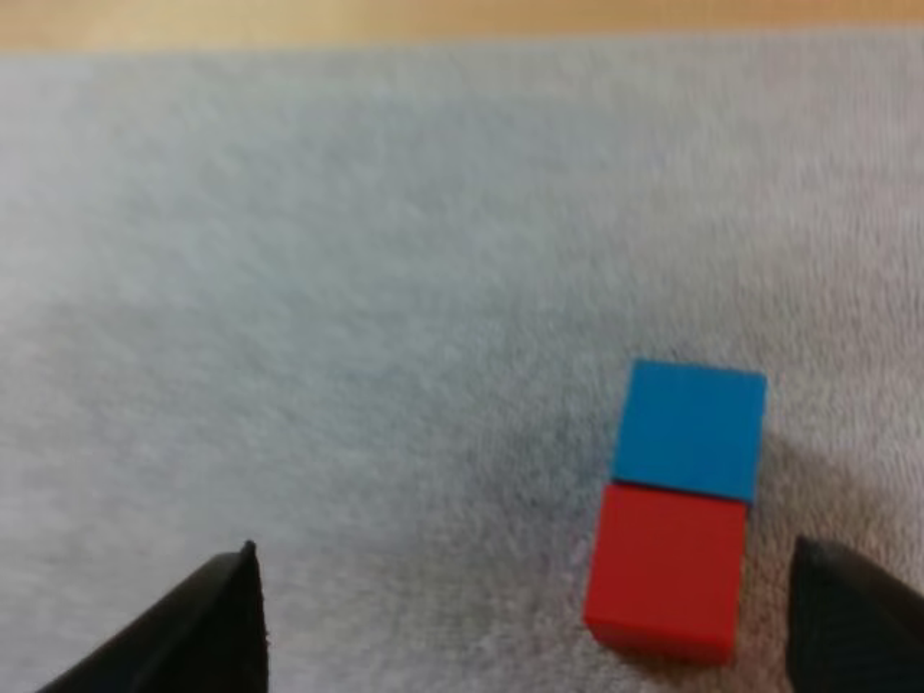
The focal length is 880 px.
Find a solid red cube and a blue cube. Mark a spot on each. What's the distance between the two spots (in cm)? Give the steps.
Solid red cube: pixel (666, 566), depth ≈ 23.9 cm
Blue cube: pixel (690, 417), depth ≈ 25.7 cm
Difference across the image ≈ 4.1 cm
Depth difference = 25.7 - 23.9 = 1.8 cm
Straight-line distance = √(difference across the image² + depth difference²) = √(4.1² + 1.8²) = 4.5 cm
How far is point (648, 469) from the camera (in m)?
0.252
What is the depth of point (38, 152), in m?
0.433
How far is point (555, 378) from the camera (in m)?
0.316
